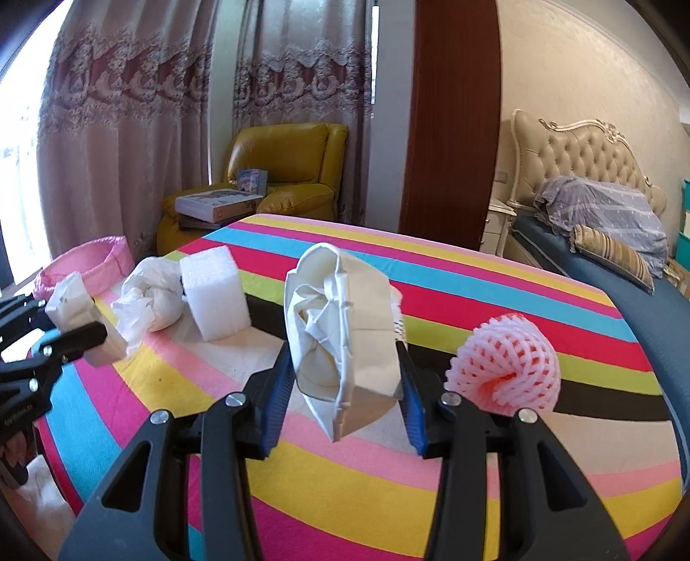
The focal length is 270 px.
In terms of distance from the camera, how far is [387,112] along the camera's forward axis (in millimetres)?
1295

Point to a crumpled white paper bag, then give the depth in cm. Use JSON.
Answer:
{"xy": [345, 340], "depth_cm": 8.7}

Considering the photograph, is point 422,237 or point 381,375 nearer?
point 381,375

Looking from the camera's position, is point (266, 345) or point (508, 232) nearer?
point (266, 345)

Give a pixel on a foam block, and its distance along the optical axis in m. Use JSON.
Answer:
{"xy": [214, 297], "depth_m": 0.204}

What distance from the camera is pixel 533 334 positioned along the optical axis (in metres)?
0.137

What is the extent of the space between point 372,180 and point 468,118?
3.221ft

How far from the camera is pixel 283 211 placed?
1.014 m

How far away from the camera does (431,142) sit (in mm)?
643

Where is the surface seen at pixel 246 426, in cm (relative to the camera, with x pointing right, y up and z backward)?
(-2.9, -4.2, -6.8)

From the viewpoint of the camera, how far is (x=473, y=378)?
0.147 metres

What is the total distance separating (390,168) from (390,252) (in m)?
1.237

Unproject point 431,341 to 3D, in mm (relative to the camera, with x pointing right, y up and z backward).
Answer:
(81, -53, -236)

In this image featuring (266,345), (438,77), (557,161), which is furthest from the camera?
(557,161)

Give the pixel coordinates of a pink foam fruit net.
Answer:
(504, 367)

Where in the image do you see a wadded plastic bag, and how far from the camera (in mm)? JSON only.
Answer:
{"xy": [151, 299], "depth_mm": 204}

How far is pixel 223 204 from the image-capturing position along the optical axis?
3.449ft

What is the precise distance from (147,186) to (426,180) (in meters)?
1.413

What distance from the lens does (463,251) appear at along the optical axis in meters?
0.423

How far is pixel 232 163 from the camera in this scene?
153.5cm

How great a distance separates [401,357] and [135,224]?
1.560m
